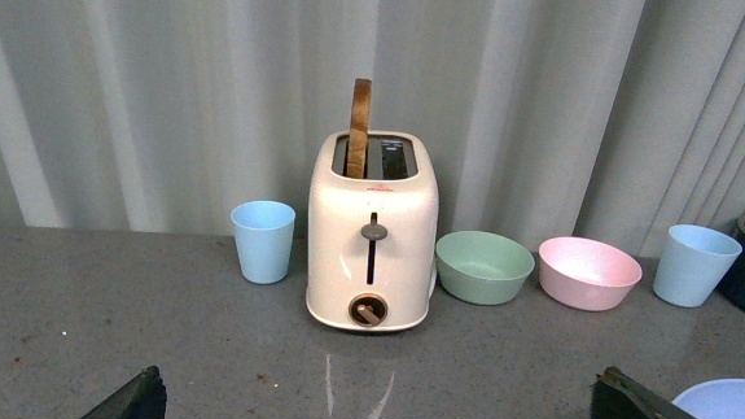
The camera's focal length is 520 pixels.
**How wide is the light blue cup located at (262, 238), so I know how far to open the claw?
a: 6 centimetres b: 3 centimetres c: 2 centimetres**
a: 6 centimetres

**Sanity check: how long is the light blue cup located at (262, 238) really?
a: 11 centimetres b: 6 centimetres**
a: 11 centimetres

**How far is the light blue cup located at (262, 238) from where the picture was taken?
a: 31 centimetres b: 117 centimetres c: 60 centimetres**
c: 60 centimetres

